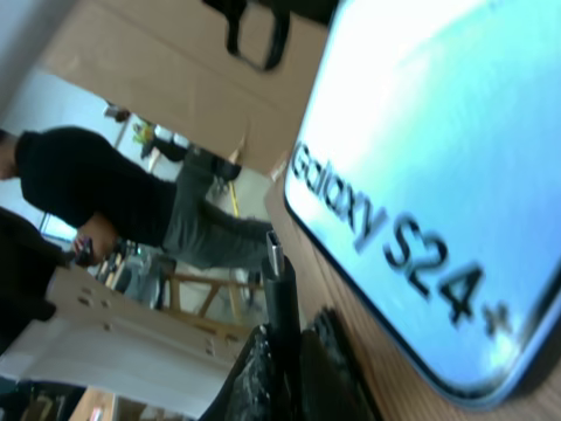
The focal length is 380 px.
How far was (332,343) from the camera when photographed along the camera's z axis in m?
0.50

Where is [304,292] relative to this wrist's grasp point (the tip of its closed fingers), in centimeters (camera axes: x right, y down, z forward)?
(3.6, 10.0, 52.3)

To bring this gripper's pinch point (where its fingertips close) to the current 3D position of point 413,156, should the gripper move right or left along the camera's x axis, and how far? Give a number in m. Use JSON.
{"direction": "right", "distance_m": 0.017}

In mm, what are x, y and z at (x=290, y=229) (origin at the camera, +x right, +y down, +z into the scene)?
(19, 37, 729)

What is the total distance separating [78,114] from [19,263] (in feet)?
11.58

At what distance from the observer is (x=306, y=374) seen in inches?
2.68

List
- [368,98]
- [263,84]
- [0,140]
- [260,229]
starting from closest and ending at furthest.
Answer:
[368,98] → [263,84] → [0,140] → [260,229]

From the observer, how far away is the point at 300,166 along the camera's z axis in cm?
9.4

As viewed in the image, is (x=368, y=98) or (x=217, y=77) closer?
(x=368, y=98)

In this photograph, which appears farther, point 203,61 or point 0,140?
point 0,140

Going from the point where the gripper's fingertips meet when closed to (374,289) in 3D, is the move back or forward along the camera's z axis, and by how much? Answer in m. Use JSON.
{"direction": "back", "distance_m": 0.032}

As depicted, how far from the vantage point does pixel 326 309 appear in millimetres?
542

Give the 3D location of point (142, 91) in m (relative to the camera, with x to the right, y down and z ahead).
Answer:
(-0.251, -0.215, 0.694)

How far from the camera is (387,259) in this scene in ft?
0.20

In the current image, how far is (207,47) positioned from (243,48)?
0.214 ft

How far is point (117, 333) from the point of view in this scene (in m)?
0.26

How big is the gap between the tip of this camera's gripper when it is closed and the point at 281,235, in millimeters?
660

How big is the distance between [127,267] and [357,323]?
1997 millimetres

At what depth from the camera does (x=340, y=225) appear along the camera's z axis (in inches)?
2.91

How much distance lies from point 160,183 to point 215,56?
3.141ft

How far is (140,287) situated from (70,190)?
2.655ft

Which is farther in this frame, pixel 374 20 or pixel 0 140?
pixel 0 140

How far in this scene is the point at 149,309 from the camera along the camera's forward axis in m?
0.30

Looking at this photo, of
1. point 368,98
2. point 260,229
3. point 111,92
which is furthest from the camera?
point 260,229

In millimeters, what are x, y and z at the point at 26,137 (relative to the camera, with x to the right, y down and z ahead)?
(-883, -254, 1342)

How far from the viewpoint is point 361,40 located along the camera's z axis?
0.251 ft

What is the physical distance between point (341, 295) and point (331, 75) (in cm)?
48.3
